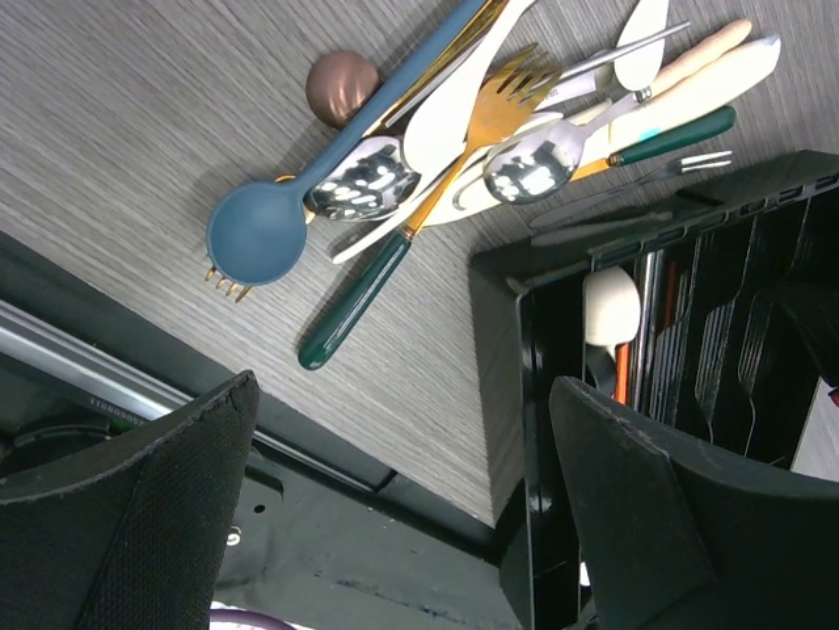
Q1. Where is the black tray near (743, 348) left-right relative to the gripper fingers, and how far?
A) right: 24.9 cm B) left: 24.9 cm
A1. A

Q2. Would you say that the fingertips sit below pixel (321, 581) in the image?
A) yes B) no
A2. B

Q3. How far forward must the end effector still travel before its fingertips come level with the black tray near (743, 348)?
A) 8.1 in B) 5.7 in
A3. B

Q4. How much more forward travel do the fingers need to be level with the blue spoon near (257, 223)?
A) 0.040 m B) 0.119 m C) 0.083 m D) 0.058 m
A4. C

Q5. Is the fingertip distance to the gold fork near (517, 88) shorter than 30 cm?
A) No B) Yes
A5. B

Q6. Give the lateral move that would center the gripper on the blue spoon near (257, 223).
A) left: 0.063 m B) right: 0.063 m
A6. A

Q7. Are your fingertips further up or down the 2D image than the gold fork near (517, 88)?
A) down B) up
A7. A

